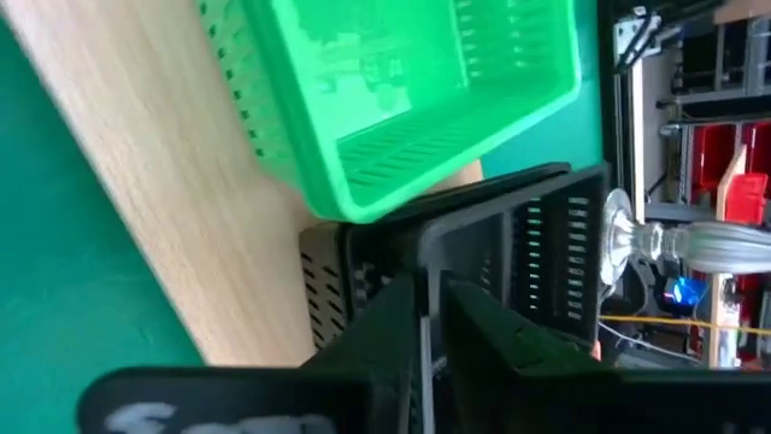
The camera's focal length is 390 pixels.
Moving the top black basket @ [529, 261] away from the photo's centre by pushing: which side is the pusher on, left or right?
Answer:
Left.
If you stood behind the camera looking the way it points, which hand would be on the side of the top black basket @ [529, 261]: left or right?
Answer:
Right.
